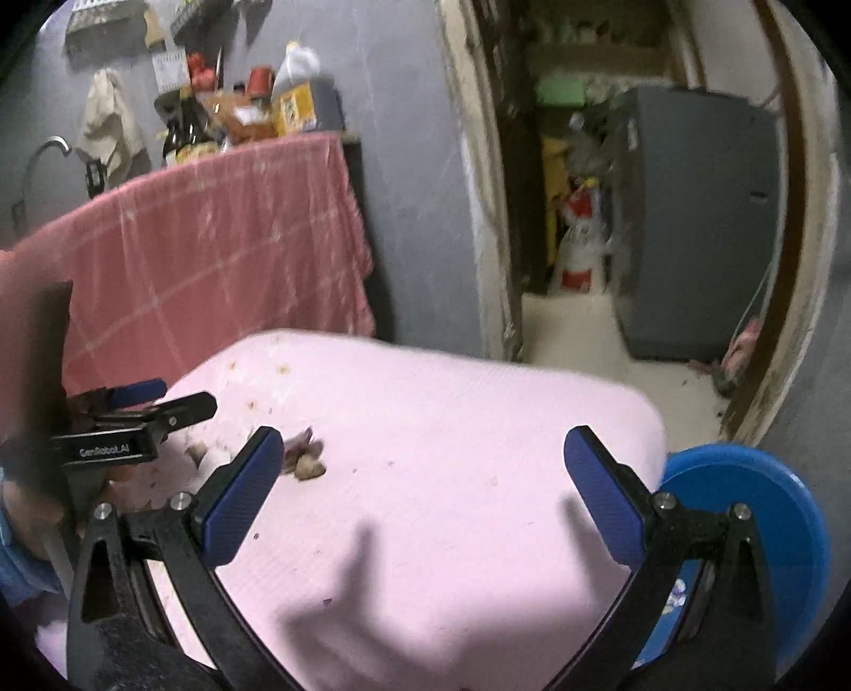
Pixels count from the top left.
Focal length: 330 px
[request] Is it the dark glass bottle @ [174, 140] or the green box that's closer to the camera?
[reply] The dark glass bottle
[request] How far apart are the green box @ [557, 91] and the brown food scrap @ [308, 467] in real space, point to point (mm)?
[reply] 1702 mm
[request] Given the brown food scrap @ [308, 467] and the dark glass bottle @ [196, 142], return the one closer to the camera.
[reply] The brown food scrap
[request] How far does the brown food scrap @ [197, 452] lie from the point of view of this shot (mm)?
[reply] 213 mm
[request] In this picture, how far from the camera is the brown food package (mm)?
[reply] 450 mm
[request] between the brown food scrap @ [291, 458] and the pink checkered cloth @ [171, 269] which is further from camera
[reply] The pink checkered cloth
